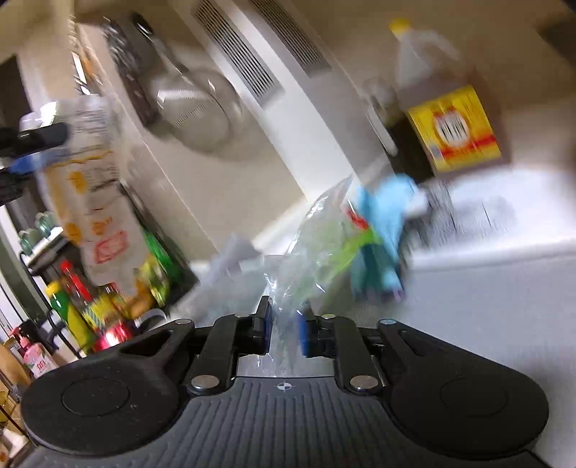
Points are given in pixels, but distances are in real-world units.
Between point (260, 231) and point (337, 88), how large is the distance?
31.2 centimetres

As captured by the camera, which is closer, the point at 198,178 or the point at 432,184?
the point at 432,184

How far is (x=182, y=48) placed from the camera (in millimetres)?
430

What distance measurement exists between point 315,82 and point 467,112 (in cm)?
26.4

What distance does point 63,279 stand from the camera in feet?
1.803

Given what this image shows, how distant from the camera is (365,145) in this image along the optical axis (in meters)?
0.465

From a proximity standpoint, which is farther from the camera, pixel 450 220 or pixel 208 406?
pixel 450 220

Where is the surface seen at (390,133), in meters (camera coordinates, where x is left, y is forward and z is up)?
(-0.160, 0.378, 0.168)

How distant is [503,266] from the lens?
16.0cm

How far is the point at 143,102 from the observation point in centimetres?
37.6

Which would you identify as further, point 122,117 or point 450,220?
point 122,117

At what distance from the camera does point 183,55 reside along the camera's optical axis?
1.414ft

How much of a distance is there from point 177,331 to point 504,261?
0.223 meters

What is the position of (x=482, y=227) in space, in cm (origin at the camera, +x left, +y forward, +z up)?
(-18.7, 21.2, 1.3)

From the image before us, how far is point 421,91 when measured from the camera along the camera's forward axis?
30.4 cm

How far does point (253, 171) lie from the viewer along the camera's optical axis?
0.508 meters

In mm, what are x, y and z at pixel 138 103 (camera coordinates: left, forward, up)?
(257, 373, 237)

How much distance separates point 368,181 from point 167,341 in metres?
0.441

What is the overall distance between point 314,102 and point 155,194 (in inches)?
14.93

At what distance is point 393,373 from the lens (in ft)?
0.208

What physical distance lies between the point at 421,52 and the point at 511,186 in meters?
0.220

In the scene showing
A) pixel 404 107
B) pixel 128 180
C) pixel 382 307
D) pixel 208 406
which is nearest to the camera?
pixel 208 406

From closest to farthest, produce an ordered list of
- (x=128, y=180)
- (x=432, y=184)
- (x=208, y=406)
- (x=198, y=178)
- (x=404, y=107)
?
(x=208, y=406), (x=404, y=107), (x=432, y=184), (x=198, y=178), (x=128, y=180)
